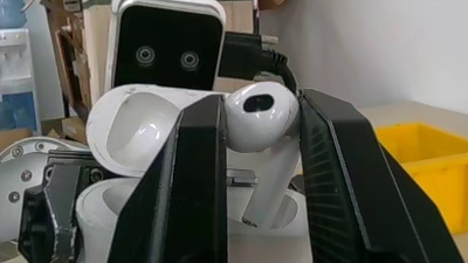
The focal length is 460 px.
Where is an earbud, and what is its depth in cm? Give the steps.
Position in the image: (263, 109)
Edge pixels: (260, 83), (264, 150)
Span in the image = sqrt((264 - 260)**2 + (150 - 83)**2) = 67 px
Actual span ~ 1.5 cm
Depth = focal length * actual span / span in the image = 460 * 1.5 / 67 = 10.3 cm
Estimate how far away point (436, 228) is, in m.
0.062
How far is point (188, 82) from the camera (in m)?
0.182
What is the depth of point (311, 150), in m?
0.081
